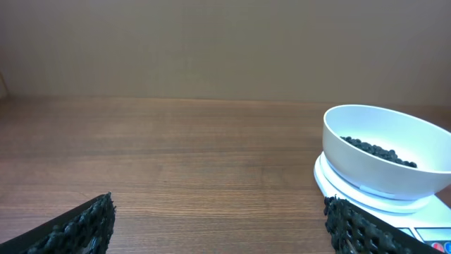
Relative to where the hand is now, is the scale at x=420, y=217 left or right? right
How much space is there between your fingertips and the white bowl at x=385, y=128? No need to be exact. 38 cm
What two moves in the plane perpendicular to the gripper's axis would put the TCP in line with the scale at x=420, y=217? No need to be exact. right: 24 cm; down: 15 cm
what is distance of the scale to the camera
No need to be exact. 28 cm
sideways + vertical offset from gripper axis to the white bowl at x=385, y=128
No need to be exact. right: 26 cm; down: 9 cm
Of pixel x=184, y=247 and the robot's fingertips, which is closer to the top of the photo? the robot's fingertips
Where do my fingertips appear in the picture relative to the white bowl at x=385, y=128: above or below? below
